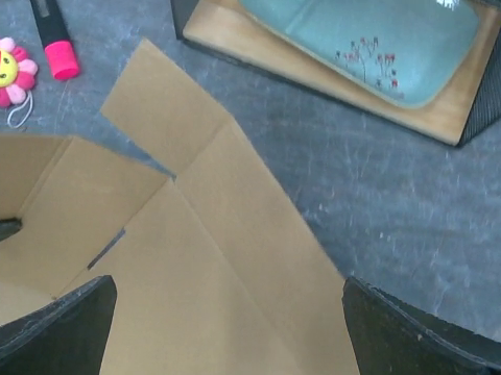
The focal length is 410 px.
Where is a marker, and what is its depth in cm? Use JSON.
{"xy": [54, 39], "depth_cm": 39.7}
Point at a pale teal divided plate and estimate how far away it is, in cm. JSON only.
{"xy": [398, 35], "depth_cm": 38.4}
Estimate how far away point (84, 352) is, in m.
0.120
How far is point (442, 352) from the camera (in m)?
0.081
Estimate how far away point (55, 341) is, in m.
0.101
